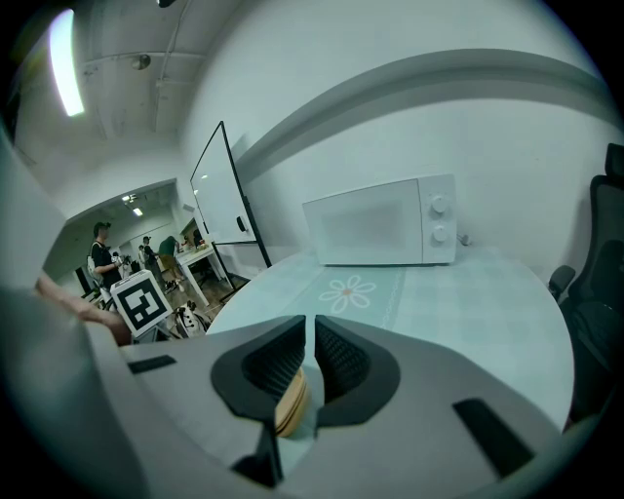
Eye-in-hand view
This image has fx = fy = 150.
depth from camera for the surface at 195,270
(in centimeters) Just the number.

283.2

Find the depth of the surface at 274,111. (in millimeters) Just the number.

651

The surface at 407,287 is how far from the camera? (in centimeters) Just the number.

33.6

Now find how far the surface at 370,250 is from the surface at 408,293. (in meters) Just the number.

0.174

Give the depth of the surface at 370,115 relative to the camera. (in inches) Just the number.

21.2

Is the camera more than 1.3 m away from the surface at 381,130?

no

